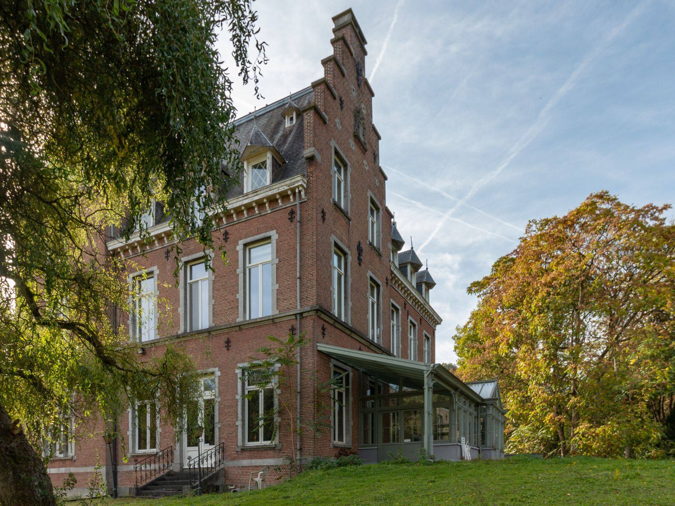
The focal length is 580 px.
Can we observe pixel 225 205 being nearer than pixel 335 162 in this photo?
Yes

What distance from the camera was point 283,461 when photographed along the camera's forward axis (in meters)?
15.2

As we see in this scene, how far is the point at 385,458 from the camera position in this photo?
17.8 meters

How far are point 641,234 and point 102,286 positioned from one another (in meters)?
18.7

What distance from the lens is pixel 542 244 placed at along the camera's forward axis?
73.9 ft

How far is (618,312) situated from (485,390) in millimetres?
5918

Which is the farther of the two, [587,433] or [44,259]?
[587,433]

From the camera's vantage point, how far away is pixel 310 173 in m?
16.9

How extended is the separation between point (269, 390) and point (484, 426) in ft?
35.5

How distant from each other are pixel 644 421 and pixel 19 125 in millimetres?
21955

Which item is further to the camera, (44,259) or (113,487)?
(113,487)

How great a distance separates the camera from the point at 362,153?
21.3m

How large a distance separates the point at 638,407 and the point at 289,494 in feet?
49.4

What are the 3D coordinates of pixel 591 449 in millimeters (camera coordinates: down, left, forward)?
(7099, -9185, 21058)

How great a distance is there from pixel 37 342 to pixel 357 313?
469 inches

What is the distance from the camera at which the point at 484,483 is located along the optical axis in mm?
10968

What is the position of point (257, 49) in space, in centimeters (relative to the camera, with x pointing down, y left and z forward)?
(-298, 116, 844)

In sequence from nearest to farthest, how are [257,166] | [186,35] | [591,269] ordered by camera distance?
[186,35]
[257,166]
[591,269]

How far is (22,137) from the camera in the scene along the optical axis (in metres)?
7.28

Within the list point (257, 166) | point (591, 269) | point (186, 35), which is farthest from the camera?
point (591, 269)

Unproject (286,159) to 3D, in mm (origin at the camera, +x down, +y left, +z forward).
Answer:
(-2960, 1619, 18211)

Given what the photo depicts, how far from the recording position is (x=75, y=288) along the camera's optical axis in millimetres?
8633

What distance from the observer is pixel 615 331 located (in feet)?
73.5
